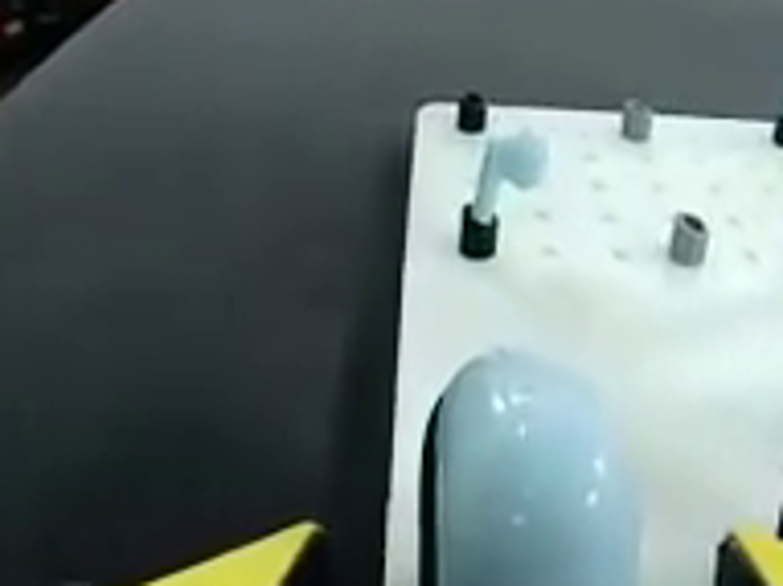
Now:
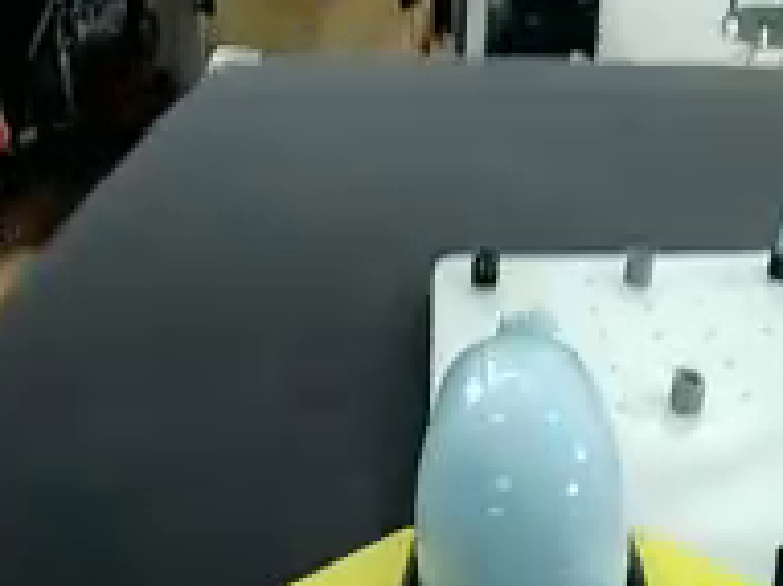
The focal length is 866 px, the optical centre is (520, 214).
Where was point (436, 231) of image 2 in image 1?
[422, 82]
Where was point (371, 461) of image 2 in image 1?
[344, 300]
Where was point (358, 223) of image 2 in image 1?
[339, 76]
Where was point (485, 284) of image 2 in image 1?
[471, 131]
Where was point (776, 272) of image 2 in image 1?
out of view
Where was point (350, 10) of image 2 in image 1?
out of view
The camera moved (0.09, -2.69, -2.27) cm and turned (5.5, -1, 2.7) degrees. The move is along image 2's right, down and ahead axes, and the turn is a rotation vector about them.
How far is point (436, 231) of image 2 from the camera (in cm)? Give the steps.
Match in image 1: (422, 82)
Lens distortion: small
Without the rotation = (422, 82) rotated by (-5.5, 1, -2.7) degrees = (434, 171)
Shift in y = 171 - 231 = -60 px
Pixels from centre = 171 - 214 = -43 px
Depth = (focal length * move down - pixels from centre * move ahead) / shift = (866 * (-2.69) - (-43) * (-2.27)) / (-60) = (-2329.54 - 97.61) / (-60) = -2427.15 / (-60) = 40.5 cm
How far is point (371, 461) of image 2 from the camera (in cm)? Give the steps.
Match in image 1: (344, 300)
Lens distortion: too large to triangulate
Estimated depth: about 25.1 cm
